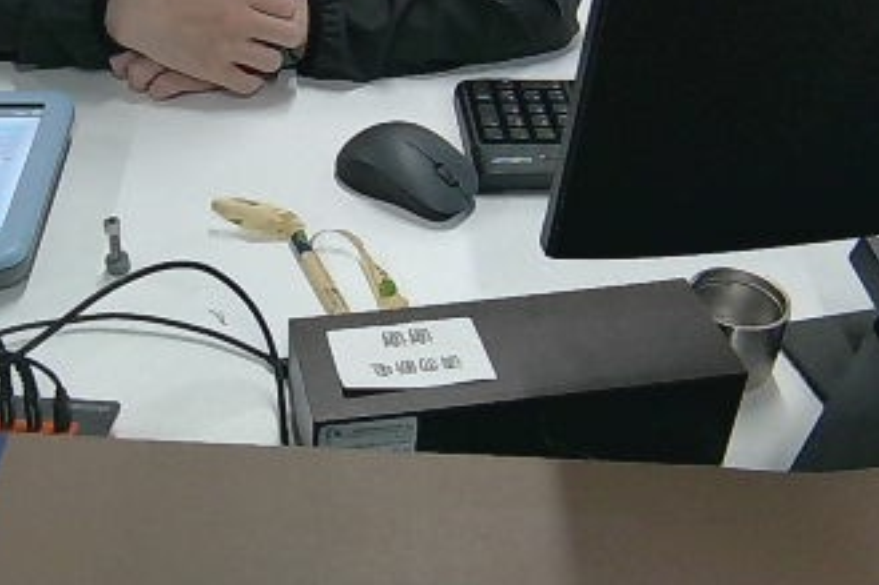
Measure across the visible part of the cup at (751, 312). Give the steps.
True size ≈ 5.6 cm
Endpoints: (727, 269), (776, 357)
Apparent size = √((776 - 727)² + (357 - 269)²) = 101 px
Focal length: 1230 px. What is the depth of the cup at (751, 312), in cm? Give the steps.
Distance from the camera = focal length × true size / apparent size = 1230 × 5.6 / 101 = 68.2 cm
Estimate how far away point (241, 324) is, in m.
0.768
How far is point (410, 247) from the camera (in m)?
0.832
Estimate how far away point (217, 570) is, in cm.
48.9
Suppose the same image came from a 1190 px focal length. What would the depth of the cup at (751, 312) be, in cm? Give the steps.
Distance from the camera = focal length × true size / apparent size = 1190 × 5.6 / 101 = 66.0 cm
